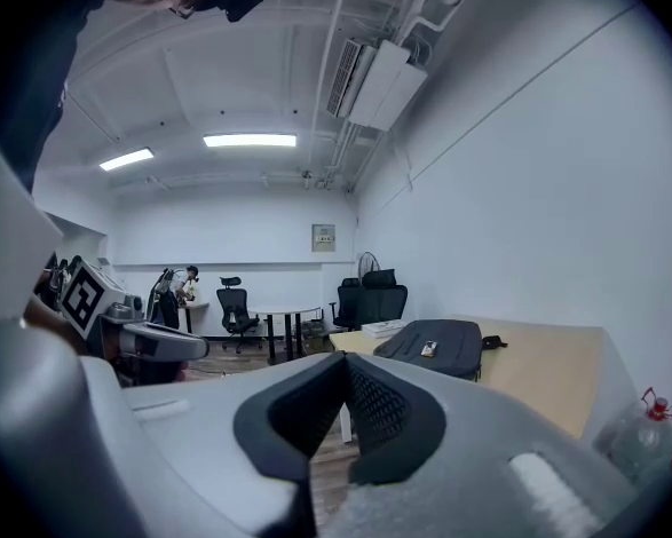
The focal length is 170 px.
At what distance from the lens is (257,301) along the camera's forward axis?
9.358ft

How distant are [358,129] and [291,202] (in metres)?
1.721

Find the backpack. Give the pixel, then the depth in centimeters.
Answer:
(433, 346), 50.6 centimeters

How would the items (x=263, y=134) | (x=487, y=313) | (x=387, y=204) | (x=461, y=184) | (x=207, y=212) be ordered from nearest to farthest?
1. (x=487, y=313)
2. (x=461, y=184)
3. (x=263, y=134)
4. (x=387, y=204)
5. (x=207, y=212)

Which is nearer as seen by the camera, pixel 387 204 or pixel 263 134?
pixel 263 134

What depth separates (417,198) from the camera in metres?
1.552

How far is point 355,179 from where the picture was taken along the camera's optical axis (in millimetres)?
2878

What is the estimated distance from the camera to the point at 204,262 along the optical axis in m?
2.686

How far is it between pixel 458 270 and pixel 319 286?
232.3 cm

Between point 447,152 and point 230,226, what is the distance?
3274 mm

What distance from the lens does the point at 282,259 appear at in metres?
2.975

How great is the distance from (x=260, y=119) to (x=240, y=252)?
2.083 metres

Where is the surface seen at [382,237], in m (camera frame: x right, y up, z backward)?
(0.638, 0.432, -2.291)

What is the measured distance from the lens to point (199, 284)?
2.670 meters

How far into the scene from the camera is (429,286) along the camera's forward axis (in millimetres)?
1449

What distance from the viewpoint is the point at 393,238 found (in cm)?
203.2

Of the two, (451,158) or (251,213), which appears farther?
(251,213)

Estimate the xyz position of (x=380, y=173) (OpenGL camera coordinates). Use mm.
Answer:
(623, 1369, -2242)
